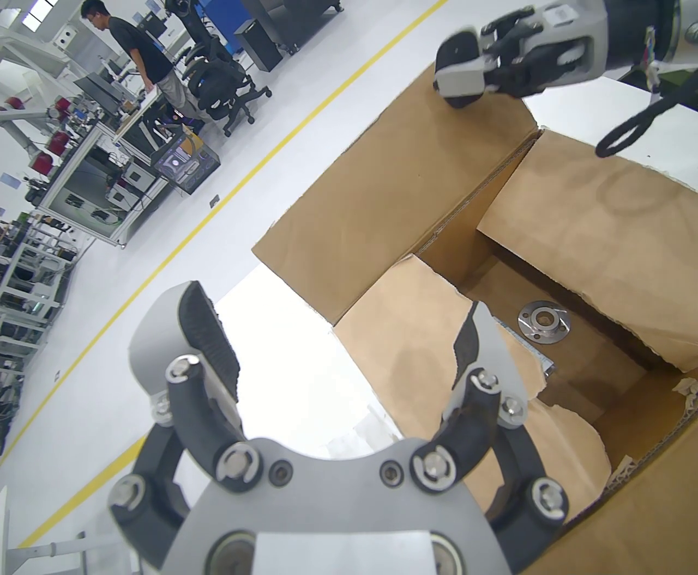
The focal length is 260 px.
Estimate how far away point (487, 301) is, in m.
0.352
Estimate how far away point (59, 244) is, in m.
3.632
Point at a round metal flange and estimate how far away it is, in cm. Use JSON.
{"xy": [543, 320], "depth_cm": 30.7}
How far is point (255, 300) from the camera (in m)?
0.617
